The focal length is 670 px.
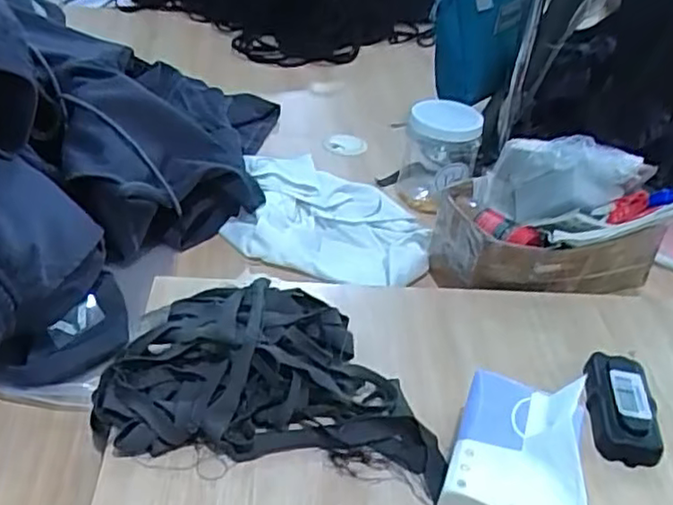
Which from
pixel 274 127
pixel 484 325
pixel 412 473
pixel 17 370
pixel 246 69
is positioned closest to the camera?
pixel 412 473

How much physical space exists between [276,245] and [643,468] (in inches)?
17.05

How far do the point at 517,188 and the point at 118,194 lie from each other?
42.6 cm

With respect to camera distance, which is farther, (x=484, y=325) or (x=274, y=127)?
(x=274, y=127)

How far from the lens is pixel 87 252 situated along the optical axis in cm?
61.3

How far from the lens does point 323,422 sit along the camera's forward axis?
527 millimetres

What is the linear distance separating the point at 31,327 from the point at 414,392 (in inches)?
13.39

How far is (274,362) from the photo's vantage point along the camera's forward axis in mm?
526

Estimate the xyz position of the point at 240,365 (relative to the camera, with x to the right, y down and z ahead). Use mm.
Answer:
(-74, 88, 521)

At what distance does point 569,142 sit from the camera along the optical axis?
695 millimetres

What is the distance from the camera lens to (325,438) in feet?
1.70

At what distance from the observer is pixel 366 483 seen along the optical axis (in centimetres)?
49.5

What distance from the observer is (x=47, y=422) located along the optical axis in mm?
562

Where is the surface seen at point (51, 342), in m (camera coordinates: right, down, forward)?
(-0.260, 0.082, 0.614)

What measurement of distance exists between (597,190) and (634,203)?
44 millimetres

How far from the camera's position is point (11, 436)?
21.74 inches

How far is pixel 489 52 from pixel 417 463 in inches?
24.33

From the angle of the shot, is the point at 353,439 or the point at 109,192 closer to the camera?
the point at 353,439

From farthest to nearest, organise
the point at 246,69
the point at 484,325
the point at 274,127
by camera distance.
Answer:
the point at 246,69 > the point at 274,127 > the point at 484,325

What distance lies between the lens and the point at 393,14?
1536 mm

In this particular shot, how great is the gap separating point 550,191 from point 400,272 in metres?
0.19

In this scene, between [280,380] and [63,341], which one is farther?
[63,341]

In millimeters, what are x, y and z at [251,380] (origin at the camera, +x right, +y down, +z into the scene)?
(-66, 99, 521)
